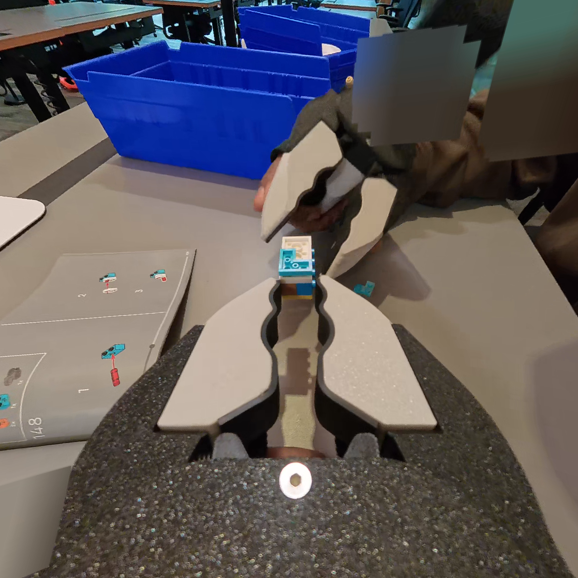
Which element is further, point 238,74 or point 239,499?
point 238,74

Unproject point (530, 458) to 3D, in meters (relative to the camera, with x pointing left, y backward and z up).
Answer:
(-0.152, -0.158, -0.107)

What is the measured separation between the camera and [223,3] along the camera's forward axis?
116.3 centimetres

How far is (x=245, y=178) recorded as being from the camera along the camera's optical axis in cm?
38.2

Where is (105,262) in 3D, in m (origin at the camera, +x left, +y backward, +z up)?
(0.178, -0.266, 0.025)

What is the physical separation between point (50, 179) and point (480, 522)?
512 millimetres

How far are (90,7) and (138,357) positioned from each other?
3.335m

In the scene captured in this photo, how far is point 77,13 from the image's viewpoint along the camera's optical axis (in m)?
1.951

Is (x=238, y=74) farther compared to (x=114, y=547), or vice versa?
(x=238, y=74)

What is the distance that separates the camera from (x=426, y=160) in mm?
281

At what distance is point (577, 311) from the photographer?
24.6 cm

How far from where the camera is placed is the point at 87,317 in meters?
0.204

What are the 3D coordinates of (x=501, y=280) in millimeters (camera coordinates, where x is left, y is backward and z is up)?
(-212, -258, 8)

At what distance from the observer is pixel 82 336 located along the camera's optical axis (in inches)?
7.37

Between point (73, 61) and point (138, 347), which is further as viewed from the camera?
point (73, 61)

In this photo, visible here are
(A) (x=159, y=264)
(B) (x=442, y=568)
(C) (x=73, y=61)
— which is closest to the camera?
(B) (x=442, y=568)

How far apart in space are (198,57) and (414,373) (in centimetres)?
58.7

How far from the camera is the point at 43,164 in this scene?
0.397m

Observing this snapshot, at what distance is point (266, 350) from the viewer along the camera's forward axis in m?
0.083

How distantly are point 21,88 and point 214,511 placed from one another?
2637 mm

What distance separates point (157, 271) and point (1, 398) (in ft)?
0.440

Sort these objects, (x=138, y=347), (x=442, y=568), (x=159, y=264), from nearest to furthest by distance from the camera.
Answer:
(x=442, y=568) → (x=138, y=347) → (x=159, y=264)

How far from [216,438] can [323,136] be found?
185mm
